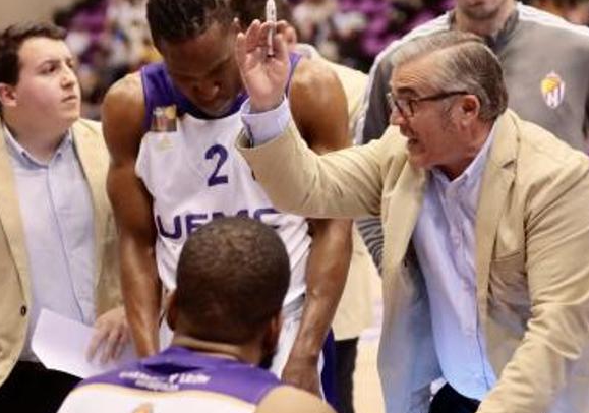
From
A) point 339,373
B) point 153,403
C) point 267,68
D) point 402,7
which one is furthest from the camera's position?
point 402,7

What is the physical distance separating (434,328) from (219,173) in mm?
814

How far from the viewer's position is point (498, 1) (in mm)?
5188

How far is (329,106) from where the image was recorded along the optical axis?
15.5ft

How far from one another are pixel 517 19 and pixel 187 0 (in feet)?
4.34

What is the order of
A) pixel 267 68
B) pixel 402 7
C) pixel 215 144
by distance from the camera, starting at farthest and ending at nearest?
pixel 402 7
pixel 215 144
pixel 267 68

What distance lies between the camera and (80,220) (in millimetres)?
4882

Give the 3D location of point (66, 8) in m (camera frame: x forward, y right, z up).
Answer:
(29.80, -4.08, 3.54)

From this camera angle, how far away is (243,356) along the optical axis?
2799mm

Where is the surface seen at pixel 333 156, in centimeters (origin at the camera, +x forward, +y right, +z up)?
(438, 10, 13)

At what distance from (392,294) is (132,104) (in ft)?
3.35

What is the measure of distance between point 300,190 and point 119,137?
902mm

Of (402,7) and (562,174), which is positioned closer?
(562,174)

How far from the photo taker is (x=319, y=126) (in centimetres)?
472

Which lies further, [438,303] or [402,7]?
[402,7]

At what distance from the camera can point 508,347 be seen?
4.18m

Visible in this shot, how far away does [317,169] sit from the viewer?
420cm

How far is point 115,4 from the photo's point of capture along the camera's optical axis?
2793 centimetres

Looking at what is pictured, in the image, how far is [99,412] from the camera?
8.86ft

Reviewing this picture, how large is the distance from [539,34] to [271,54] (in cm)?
156

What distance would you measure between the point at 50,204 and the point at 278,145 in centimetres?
110

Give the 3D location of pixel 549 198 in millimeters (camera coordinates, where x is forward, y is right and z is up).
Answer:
(4076, 623, 19)

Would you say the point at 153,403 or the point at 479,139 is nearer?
the point at 153,403
